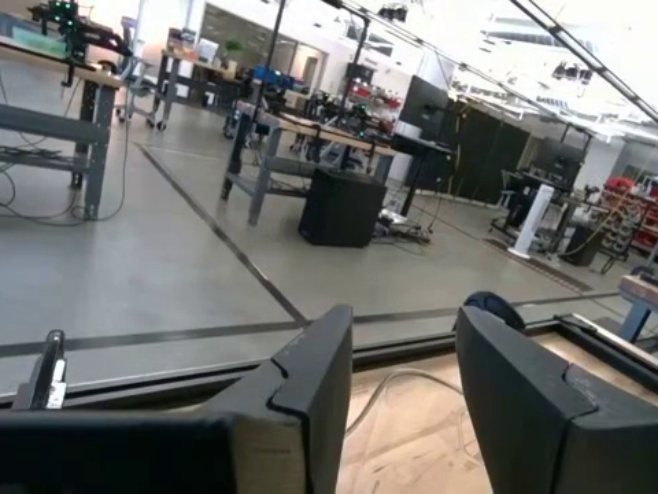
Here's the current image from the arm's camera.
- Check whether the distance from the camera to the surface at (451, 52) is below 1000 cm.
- Yep
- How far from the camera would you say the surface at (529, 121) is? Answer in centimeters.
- Around 506.6 cm
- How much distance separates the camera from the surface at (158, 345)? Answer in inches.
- Around 74.9 in
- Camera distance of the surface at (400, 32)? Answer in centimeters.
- Around 487.3 cm
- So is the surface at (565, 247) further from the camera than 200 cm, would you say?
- Yep
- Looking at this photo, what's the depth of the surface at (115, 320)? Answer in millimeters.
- Around 1981 mm
